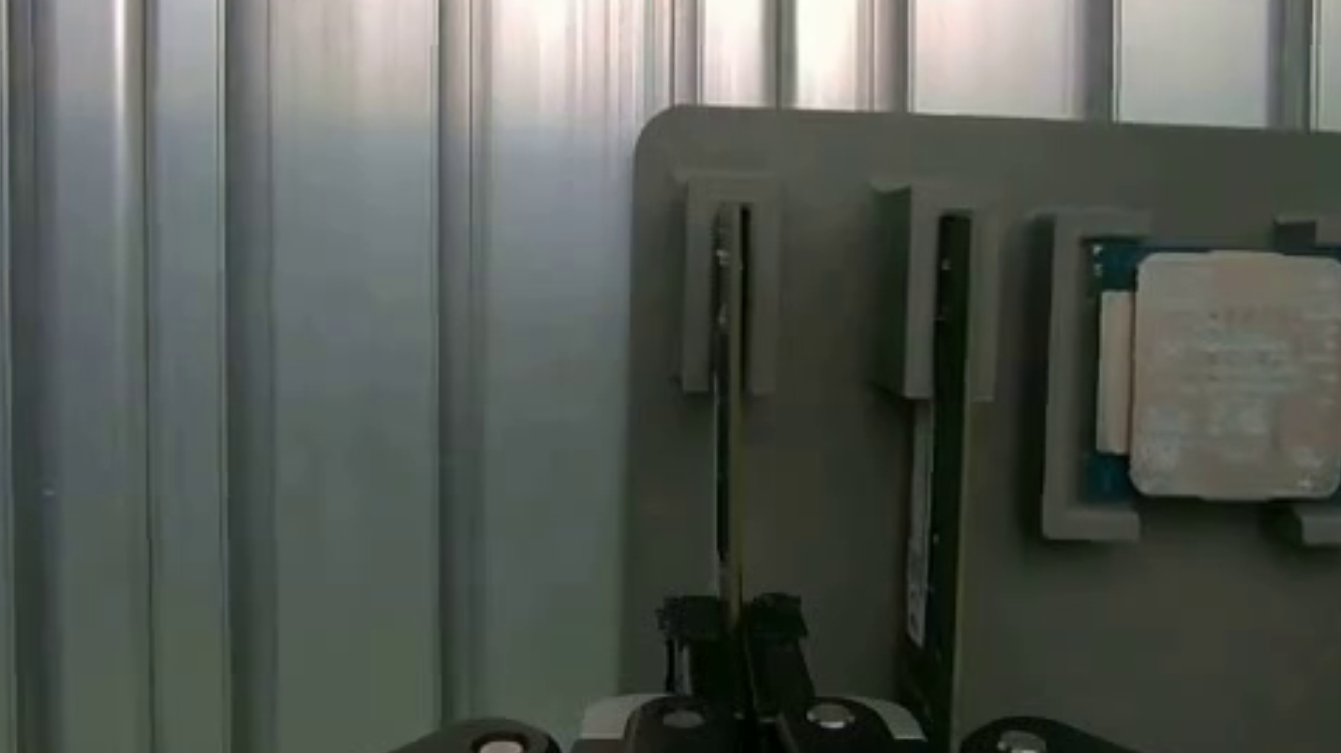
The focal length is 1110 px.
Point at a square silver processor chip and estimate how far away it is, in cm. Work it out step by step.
Location: (1244, 383)
Edge pixels: (1248, 254), (1248, 498)
Size in pixels = 498 − 254 = 244 px
Actual size ≈ 4.3 cm
Distance from the camera = focal length × actual size / size in pixels = 1110 × 4.3 / 244 = 19.6 cm
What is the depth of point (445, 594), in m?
0.209
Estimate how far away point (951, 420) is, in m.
0.181
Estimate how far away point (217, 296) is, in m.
0.206
